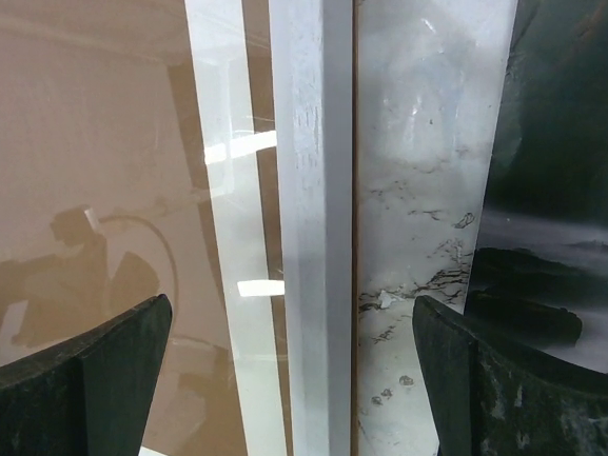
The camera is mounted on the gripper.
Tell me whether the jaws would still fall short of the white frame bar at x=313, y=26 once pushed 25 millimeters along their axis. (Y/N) Y
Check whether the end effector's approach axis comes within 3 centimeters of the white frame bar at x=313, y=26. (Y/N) N
